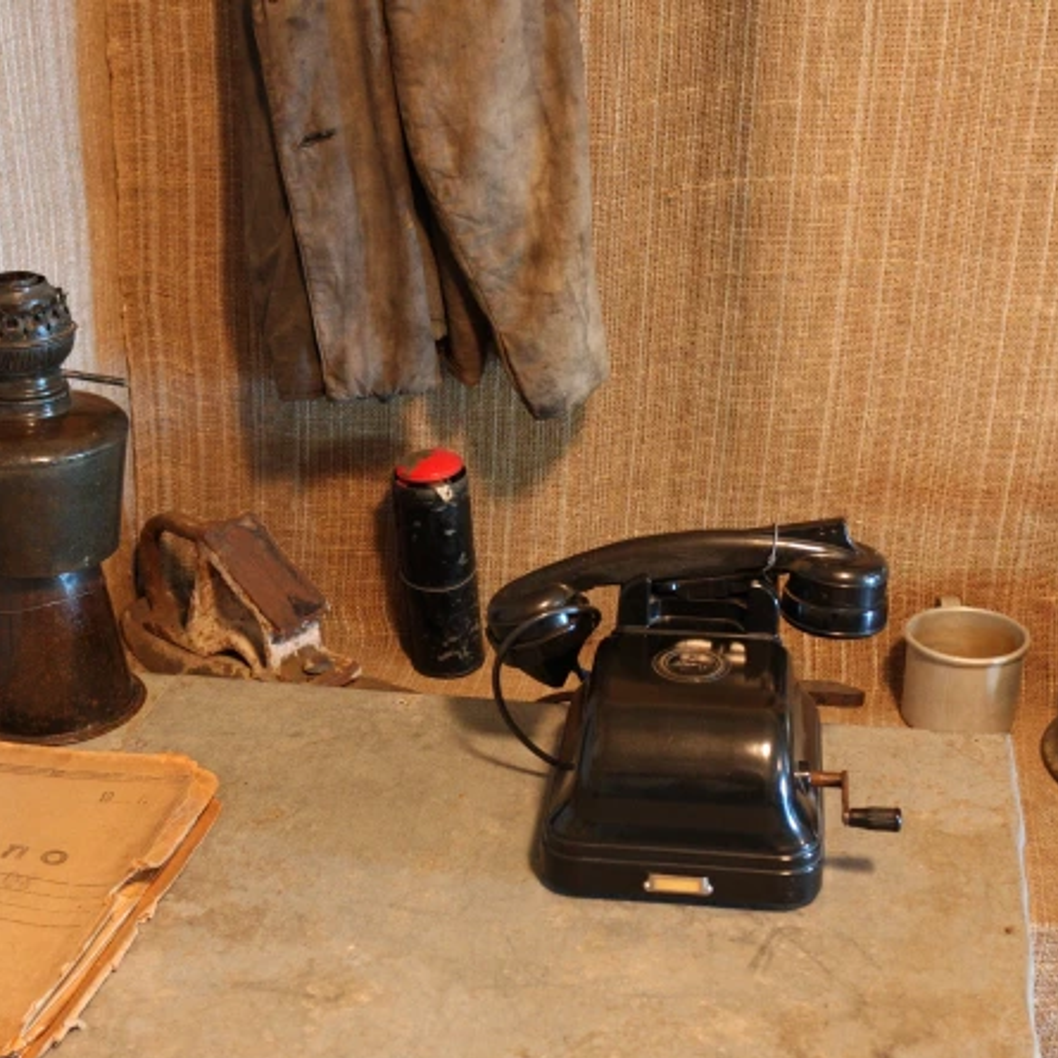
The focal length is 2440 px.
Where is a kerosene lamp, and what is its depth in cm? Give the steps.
Pixel: (36, 519)
Edge pixels: (13, 272), (55, 742)
Size in pixels = √((55 − 13)² + (742 − 272)²) = 472 px
Actual size ≈ 31.4 cm
Distance = focal length × actual size ÷ size in pixels = 2440 × 31.4 ÷ 472 = 162.3 cm
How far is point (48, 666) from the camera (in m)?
1.676
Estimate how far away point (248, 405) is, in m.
2.066
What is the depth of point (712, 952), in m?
1.462
